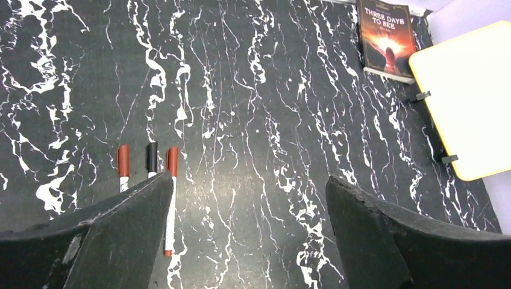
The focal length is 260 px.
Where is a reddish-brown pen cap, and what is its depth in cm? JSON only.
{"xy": [123, 152], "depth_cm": 33.3}
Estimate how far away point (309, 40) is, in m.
0.522
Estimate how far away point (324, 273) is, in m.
0.403
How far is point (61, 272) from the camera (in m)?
0.064
